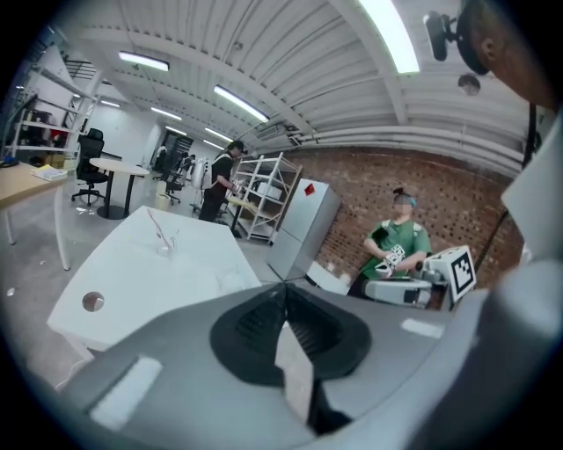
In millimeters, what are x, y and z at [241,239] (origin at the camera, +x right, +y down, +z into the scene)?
(-845, 392, 2584)

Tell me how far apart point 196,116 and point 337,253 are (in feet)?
19.426

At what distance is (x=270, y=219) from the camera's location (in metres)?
2.823

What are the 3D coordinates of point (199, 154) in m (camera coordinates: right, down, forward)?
(-3.487, -2.729, 4.639)

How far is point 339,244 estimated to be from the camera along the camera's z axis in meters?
1.863

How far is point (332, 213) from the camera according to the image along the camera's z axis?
186.4 centimetres

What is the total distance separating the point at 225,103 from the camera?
97.51 inches

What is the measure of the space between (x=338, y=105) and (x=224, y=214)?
355.8cm

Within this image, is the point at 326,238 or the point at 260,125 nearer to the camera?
the point at 326,238

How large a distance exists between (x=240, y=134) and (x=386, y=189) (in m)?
4.752

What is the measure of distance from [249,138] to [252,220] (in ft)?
10.014

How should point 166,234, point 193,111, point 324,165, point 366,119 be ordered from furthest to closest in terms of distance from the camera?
point 193,111, point 324,165, point 366,119, point 166,234

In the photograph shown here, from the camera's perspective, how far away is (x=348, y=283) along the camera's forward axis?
63.67 inches

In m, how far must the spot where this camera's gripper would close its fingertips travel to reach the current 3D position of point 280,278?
1.894

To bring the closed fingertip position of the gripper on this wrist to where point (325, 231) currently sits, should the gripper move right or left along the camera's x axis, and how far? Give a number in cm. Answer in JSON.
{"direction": "right", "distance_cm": 61.5}

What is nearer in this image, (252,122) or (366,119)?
(366,119)

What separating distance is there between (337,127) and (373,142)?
0.910 m

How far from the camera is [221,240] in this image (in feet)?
2.210

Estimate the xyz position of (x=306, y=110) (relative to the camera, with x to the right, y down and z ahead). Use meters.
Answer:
(0.422, -2.023, 2.020)

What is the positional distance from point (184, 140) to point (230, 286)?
22.360 feet

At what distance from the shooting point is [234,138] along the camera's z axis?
14.626 feet

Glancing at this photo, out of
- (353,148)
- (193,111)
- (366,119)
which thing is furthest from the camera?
(193,111)

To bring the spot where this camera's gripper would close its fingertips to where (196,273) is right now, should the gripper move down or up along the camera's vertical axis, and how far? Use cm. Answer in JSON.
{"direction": "down", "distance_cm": 12.4}

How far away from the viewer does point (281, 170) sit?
3.202 metres

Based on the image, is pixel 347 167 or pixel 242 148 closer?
pixel 242 148

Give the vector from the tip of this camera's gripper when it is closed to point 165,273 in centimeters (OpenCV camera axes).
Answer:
(-35.7, 10.7, 19.3)

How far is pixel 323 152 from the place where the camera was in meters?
2.498
